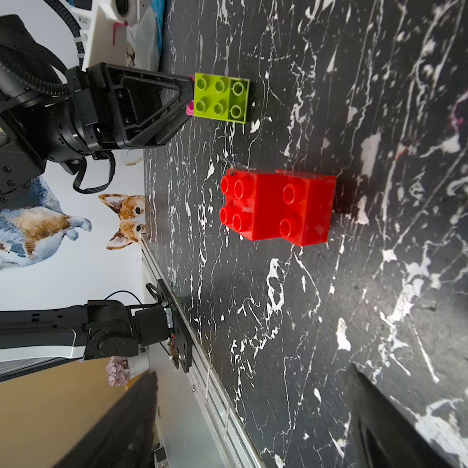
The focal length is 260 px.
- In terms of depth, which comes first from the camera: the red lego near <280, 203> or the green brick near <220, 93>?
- The red lego.
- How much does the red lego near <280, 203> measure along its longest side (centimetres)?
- 5.8 cm.
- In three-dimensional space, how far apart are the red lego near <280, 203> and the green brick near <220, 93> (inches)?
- 5.2 in.
